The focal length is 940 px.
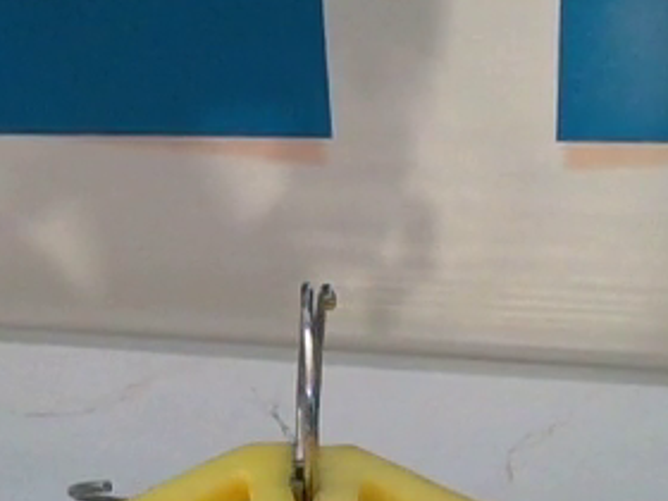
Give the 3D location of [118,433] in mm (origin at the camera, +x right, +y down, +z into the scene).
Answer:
(-117, 98, 514)

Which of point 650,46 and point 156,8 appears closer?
point 650,46

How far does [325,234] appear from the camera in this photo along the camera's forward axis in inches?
22.05

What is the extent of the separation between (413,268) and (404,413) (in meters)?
0.089

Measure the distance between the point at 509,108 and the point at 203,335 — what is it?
0.805 ft

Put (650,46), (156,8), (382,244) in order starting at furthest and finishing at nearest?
(382,244), (156,8), (650,46)

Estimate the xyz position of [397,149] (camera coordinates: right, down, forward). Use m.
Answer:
(0.035, -0.058, 0.526)

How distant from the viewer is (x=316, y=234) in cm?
56.1

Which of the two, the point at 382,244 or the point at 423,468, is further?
the point at 382,244

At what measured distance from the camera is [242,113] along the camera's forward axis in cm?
53.4

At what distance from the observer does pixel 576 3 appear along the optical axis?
18.51 inches

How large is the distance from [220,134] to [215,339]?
141 mm

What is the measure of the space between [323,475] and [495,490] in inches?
15.51

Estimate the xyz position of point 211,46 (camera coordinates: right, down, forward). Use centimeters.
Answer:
(-6.9, -11.5, 51.8)

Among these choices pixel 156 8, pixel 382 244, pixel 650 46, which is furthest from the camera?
pixel 382 244

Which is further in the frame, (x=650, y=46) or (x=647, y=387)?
(x=647, y=387)

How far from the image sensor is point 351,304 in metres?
0.578

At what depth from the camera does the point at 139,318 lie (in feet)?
2.016

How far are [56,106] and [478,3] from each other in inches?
10.11

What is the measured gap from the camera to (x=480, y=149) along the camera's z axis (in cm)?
51.7

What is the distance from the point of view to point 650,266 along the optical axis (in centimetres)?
52.9

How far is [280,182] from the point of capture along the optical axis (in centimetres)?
55.0
